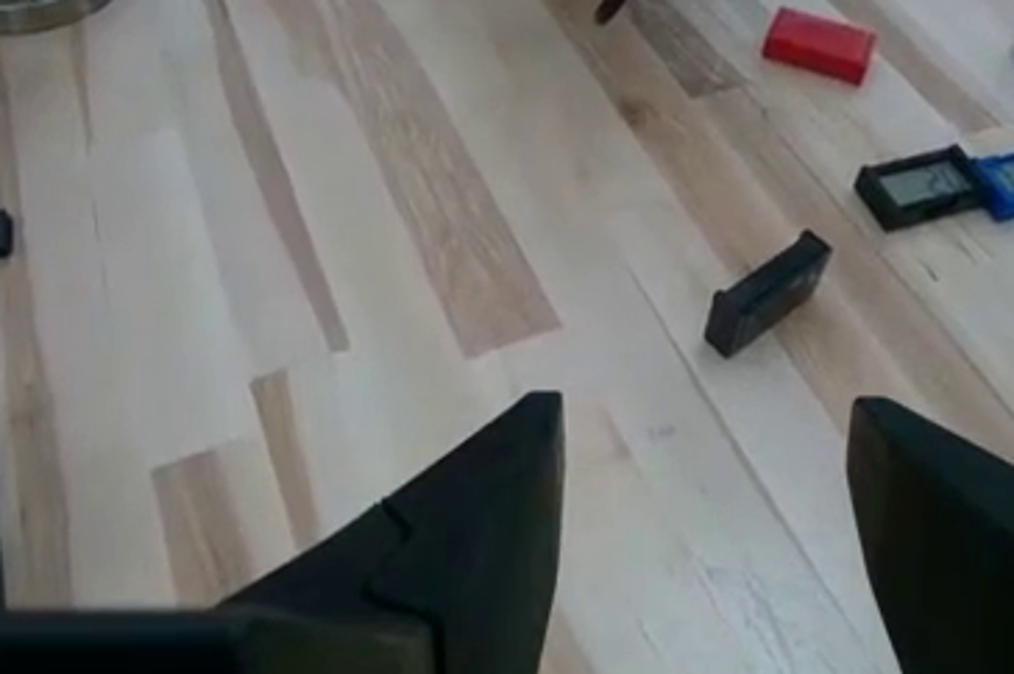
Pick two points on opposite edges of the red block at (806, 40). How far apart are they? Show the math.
Actual span ≈ 6.1 cm
Edge pixels: (771, 30), (870, 60)
Span in pixels = √((870 − 771)² + (60 − 30)²) = 103 px
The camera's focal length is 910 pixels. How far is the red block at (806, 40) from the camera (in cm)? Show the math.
Depth = focal length × actual span / span in pixels = 910 × 6.1 / 103 = 53.9 cm
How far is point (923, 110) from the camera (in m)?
0.531
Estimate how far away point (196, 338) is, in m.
0.396
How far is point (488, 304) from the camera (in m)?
0.419
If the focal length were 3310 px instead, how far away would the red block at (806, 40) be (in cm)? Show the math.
Depth = focal length × actual span / span in pixels = 3310 × 6.1 / 103 = 196.0 cm
